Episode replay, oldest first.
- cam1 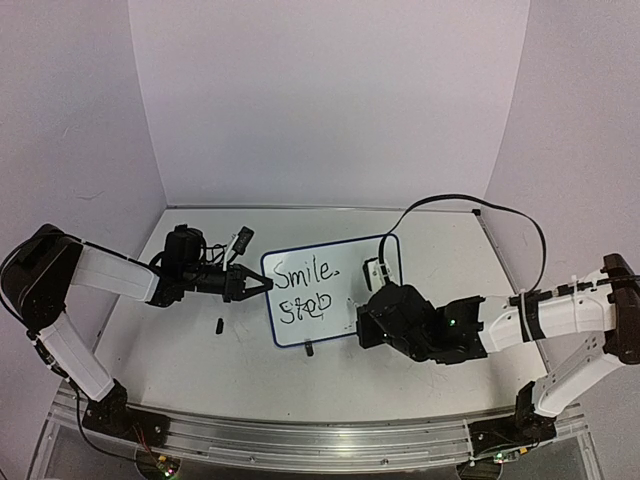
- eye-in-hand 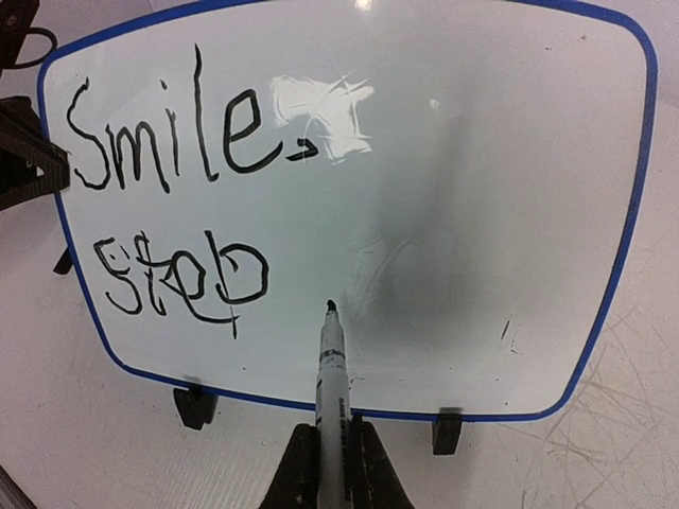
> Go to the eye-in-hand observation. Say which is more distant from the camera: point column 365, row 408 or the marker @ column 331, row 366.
point column 365, row 408
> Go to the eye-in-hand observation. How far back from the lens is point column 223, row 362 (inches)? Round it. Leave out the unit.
8
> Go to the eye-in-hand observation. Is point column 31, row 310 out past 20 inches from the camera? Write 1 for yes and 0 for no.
0
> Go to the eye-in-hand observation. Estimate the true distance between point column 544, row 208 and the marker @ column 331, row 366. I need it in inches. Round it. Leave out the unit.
4
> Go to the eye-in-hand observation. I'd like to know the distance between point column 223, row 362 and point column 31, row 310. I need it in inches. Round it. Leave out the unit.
10
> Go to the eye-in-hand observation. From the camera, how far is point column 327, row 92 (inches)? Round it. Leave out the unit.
5
